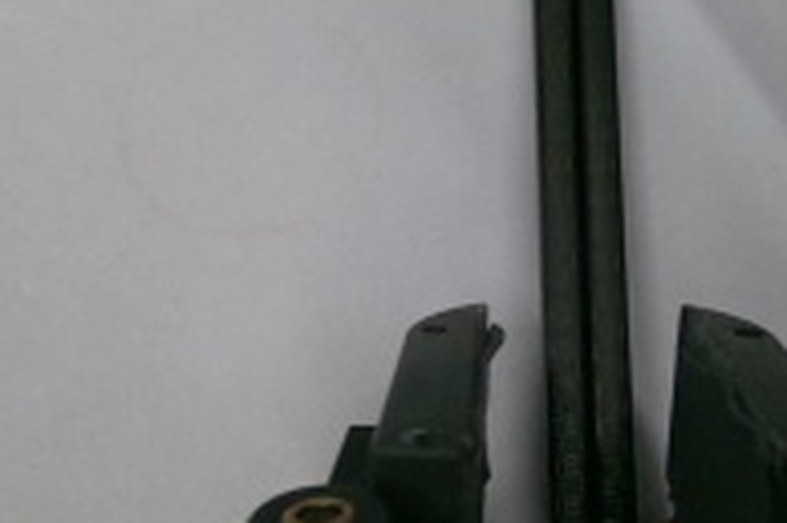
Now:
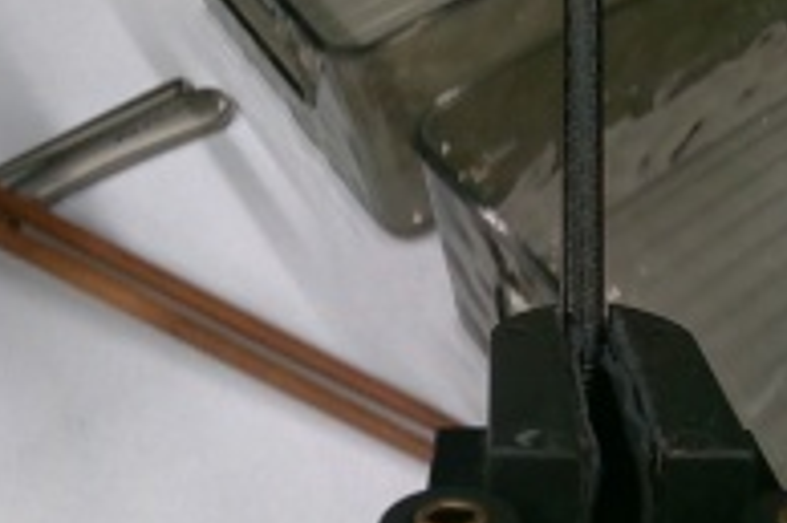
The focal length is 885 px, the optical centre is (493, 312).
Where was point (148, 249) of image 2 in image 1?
out of view
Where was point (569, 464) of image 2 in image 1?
on the gripper
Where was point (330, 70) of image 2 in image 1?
out of view
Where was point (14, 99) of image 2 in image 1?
out of view
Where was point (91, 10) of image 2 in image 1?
out of view
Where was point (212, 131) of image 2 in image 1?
out of view
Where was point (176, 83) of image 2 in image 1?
out of view
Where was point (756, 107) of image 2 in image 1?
out of view
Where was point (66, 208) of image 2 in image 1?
out of view
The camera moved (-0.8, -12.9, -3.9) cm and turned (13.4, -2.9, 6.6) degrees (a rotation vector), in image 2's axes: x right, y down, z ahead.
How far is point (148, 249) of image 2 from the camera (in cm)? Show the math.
In image 1: out of view, so can't triangulate
Estimated depth: about 28.1 cm
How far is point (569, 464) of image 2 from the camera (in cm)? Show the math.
In image 1: it moves with the camera, so can't triangulate
Estimated depth: about 7.3 cm
